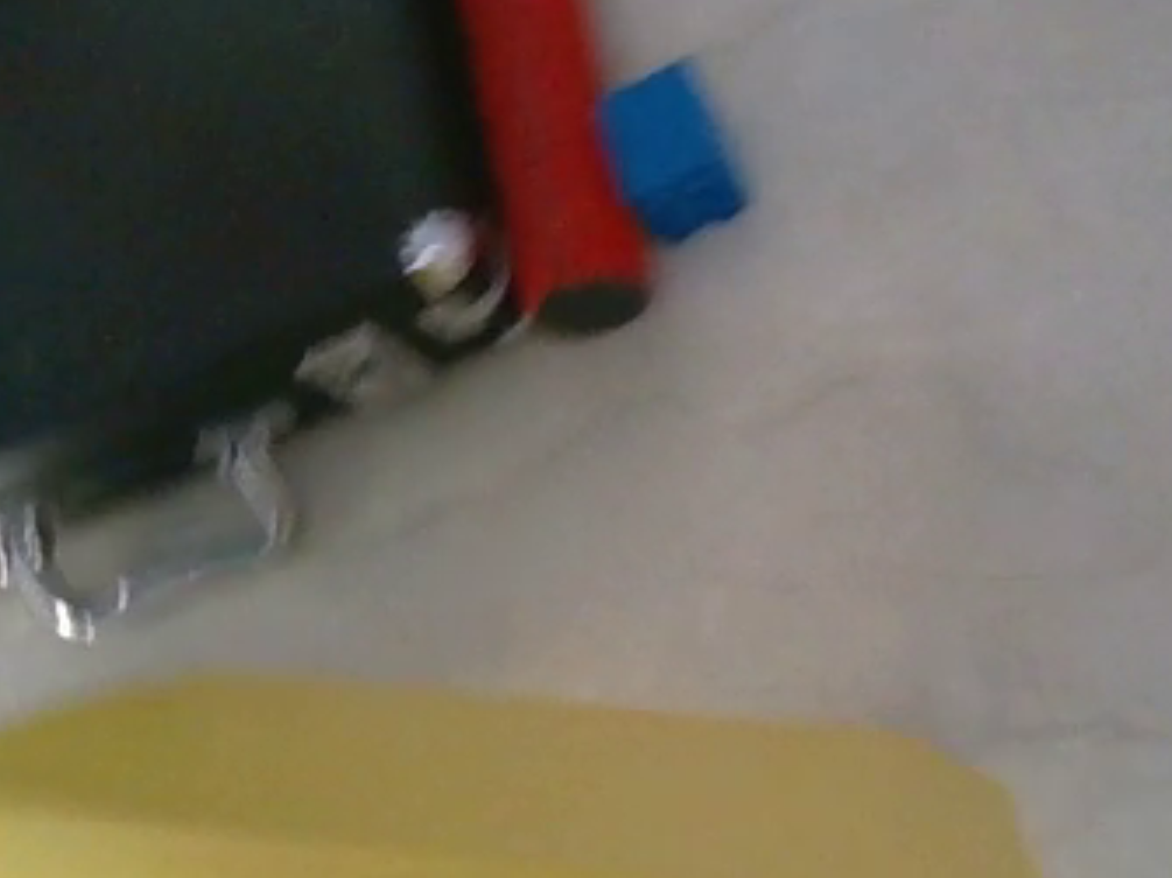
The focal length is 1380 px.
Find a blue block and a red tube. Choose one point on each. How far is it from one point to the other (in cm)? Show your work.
Blue block: at (662, 138), depth ≈ 41.6 cm
Red tube: at (572, 225), depth ≈ 41.3 cm
Offset in the image plane ≈ 3.8 cm
Depth offset = 41.6 − 41.3 = 0.3 cm
Distance = √(offset in the image plane² + depth offset²) = √(3.8² + 0.3²) = 3.8 cm
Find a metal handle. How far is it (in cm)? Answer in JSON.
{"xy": [71, 610], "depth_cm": 47.8}
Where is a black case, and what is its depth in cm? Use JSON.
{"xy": [141, 208], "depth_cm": 44.2}
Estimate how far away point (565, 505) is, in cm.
43.1
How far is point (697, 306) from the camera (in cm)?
43.3
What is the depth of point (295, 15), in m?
0.439
